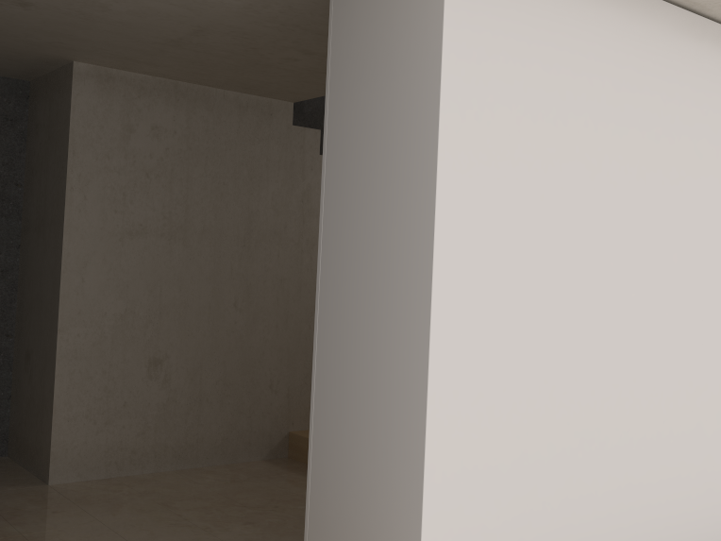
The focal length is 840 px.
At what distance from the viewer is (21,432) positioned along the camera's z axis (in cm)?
527

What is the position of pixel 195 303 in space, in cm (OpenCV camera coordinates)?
(-107, 22, 542)

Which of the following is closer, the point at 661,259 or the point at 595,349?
the point at 595,349

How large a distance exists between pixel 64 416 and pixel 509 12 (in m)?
3.52

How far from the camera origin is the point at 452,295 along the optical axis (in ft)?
8.76

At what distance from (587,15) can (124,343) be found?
3.36m

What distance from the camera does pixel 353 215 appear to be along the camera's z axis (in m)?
2.92

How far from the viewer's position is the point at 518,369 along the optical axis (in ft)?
9.46

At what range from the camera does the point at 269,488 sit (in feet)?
16.7

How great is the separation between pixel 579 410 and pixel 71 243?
3.14m

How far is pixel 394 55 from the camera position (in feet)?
9.14

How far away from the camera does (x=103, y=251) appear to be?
16.4 feet

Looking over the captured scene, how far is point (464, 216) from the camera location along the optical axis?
2697 millimetres

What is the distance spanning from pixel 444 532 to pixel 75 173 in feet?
10.7

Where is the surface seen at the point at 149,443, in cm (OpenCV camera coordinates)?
(-133, 109, 525)

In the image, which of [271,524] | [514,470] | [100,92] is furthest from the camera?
[100,92]

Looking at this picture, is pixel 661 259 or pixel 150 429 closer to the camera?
pixel 661 259

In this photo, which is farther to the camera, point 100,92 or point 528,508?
point 100,92

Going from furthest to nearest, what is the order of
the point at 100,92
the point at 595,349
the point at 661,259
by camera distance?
the point at 100,92, the point at 661,259, the point at 595,349

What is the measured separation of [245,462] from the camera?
571cm

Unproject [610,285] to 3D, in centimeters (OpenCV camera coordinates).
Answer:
(94, 5, 321)

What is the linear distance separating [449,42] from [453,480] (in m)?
1.38

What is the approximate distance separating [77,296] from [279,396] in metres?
1.64
